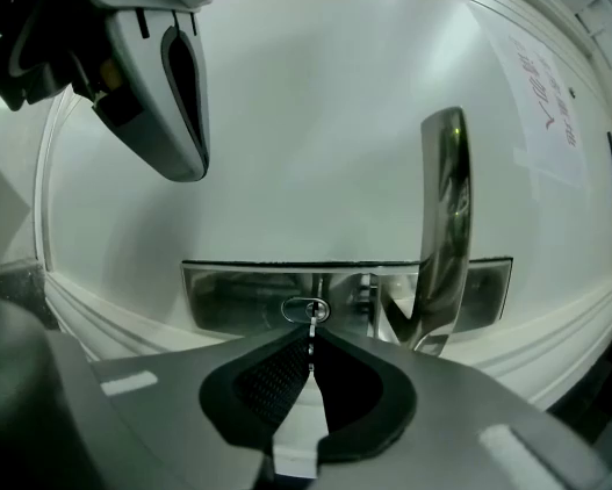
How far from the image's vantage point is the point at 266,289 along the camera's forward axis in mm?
136

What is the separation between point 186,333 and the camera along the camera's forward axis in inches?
6.60

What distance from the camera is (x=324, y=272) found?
12.8 centimetres

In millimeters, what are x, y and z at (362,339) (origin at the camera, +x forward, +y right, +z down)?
(88, 31, 53)

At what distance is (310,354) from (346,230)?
0.301ft

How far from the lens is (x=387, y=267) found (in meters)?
0.128

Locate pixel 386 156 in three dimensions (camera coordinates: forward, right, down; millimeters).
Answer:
(121, 62, -71)

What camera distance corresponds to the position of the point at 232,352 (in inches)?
2.88

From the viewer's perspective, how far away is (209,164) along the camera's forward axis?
0.142 meters

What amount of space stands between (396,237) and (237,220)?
0.132m

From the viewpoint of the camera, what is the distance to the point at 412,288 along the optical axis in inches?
4.49

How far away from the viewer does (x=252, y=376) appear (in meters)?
0.064

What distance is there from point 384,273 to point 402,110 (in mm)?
136

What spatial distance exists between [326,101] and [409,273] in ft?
0.503

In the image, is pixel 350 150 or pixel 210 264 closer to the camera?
pixel 350 150

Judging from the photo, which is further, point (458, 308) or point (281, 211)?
point (281, 211)

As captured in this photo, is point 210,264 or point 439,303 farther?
point 210,264

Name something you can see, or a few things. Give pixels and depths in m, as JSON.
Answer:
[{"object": "oval keyhole", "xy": [306, 310], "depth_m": 0.132}, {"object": "lever handle", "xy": [445, 215], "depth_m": 0.064}, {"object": "steel lock plate", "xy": [242, 294], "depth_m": 0.141}]
